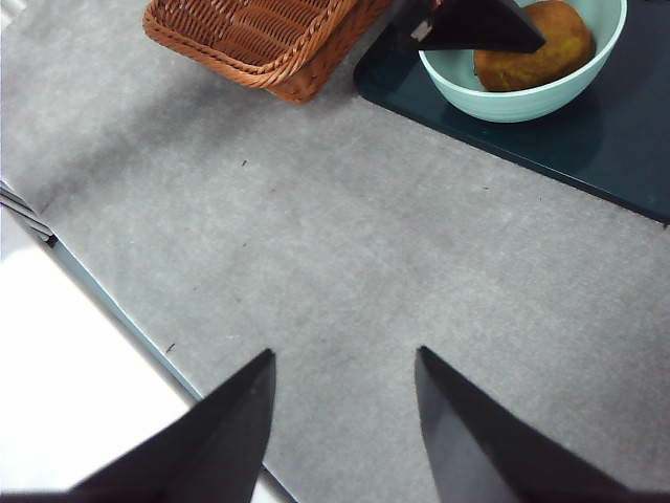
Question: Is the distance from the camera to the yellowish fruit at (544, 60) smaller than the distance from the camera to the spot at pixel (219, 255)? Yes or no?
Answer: Yes.

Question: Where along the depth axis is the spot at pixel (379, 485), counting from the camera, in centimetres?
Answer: Depth: 27 cm.

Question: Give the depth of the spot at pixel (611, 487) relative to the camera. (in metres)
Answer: Around 0.07 m.

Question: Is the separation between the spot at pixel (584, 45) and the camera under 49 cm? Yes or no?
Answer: Yes.

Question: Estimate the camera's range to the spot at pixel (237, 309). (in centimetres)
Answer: Roughly 34 cm.

